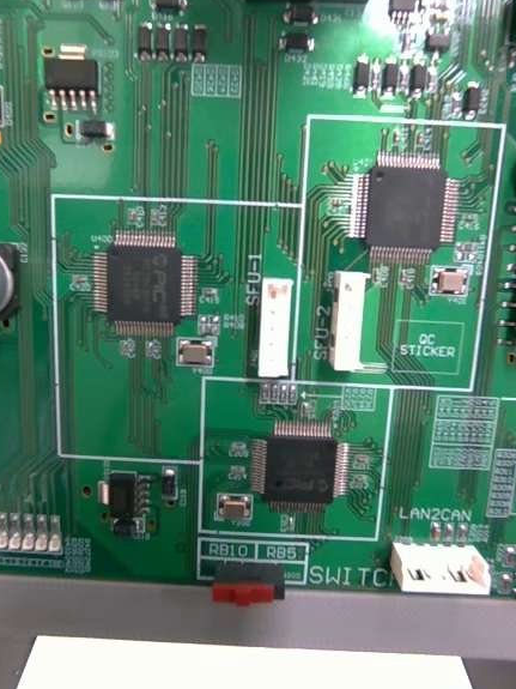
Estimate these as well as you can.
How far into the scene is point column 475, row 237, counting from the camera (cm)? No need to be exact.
6 cm or so.

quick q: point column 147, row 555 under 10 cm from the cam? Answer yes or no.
yes

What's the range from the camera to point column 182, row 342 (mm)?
Somewhere near 64 mm.

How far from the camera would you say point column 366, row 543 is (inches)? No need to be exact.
Approximately 3 in.

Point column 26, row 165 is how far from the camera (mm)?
Looks like 60 mm.

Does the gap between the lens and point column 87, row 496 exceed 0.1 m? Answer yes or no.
no

